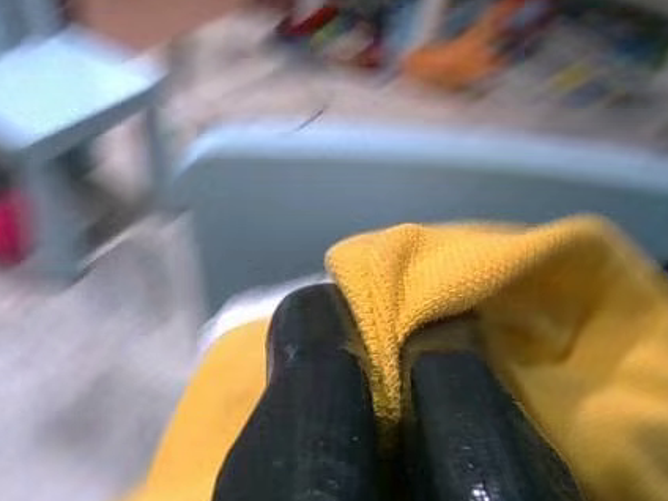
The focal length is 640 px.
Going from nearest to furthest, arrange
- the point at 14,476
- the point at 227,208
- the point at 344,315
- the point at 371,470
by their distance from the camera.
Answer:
the point at 371,470, the point at 344,315, the point at 227,208, the point at 14,476

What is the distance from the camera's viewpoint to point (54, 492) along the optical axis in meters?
0.841

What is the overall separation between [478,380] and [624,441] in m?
0.040

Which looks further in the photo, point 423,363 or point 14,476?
point 14,476

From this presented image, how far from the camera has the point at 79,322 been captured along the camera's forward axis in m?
1.040

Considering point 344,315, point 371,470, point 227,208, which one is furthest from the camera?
point 227,208

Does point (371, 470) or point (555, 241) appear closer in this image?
point (371, 470)

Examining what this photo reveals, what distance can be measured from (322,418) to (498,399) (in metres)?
0.018

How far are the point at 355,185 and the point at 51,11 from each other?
0.978 metres

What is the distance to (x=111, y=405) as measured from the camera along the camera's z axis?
0.935m

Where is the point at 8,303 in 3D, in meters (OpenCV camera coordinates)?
(-0.538, 0.087, 1.044)

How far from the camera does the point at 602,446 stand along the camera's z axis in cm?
9.3

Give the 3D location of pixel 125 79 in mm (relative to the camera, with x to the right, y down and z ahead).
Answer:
(-345, -281, 1064)

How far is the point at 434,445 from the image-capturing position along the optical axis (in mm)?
62

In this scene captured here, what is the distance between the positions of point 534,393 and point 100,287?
1096 millimetres

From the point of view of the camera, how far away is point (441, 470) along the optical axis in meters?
0.060

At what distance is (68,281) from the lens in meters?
1.092

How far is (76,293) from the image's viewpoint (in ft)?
3.560

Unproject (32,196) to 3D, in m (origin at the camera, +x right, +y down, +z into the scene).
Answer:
(-0.461, -0.083, 0.974)

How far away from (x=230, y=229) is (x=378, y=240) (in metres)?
0.306

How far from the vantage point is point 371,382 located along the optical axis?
0.072m

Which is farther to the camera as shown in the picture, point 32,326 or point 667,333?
point 32,326
